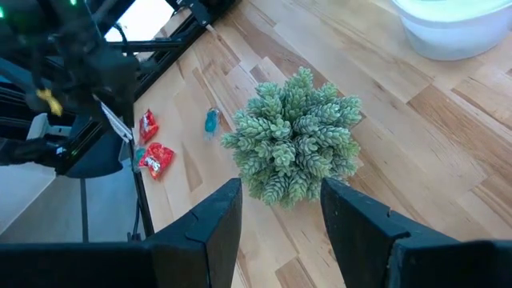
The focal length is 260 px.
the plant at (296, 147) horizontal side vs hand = right
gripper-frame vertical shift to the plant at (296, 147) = 4 centimetres down
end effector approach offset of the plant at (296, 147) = 14 centimetres
